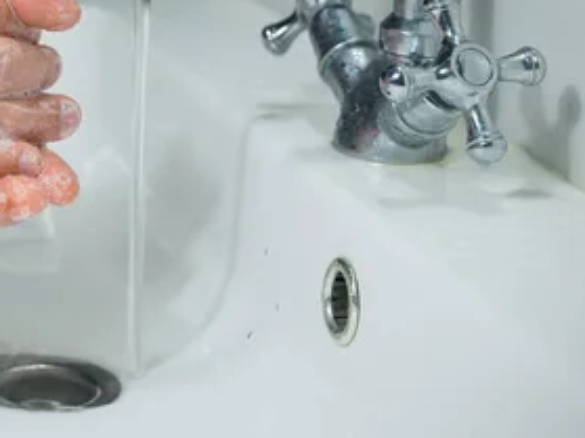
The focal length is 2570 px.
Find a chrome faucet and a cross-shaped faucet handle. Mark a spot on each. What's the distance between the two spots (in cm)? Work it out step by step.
Chrome faucet: at (420, 17), depth ≈ 110.8 cm
Cross-shaped faucet handle: at (462, 76), depth ≈ 107.5 cm
Offset across the image ≈ 2.8 cm
Depth offset = 110.8 - 107.5 = 3.3 cm
Distance = sqrt(offset across the image^2 + depth offset^2) = sqrt(2.8^2 + 3.3^2) = 4.3 cm
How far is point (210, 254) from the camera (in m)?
1.249
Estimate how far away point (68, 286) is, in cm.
125.5
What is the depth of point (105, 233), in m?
1.318
